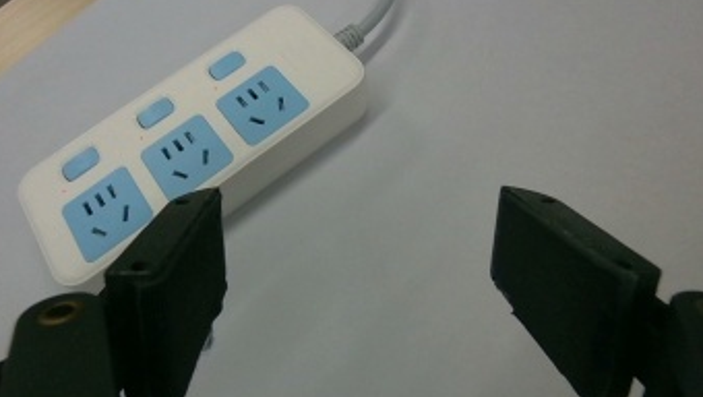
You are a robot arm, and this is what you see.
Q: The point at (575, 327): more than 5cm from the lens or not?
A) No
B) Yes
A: B
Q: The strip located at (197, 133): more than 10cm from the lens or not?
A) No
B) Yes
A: B
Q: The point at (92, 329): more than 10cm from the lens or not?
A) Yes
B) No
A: B
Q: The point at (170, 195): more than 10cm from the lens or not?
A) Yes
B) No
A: A
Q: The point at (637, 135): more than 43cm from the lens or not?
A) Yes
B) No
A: B
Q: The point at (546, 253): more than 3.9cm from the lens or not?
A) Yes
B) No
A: A
